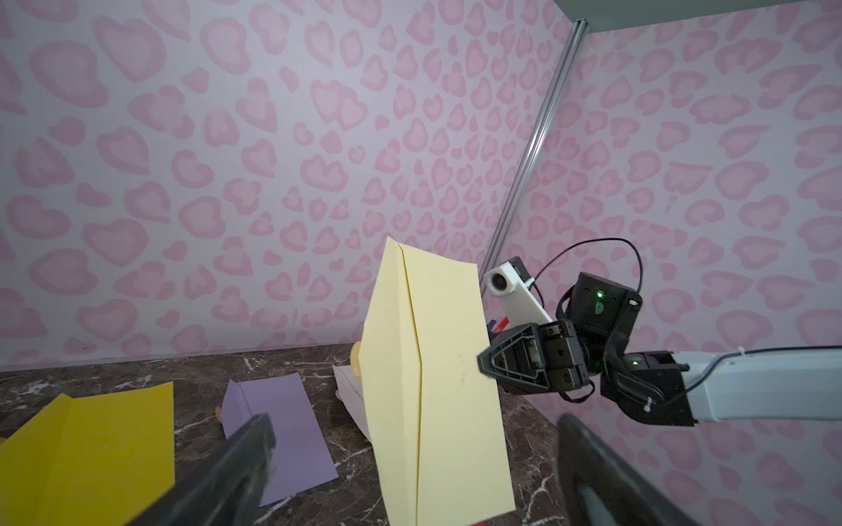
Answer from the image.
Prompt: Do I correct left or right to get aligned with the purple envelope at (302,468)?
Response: Left

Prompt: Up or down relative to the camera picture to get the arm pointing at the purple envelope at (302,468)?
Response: Down

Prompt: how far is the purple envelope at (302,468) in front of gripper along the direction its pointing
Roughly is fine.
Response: 0.19m

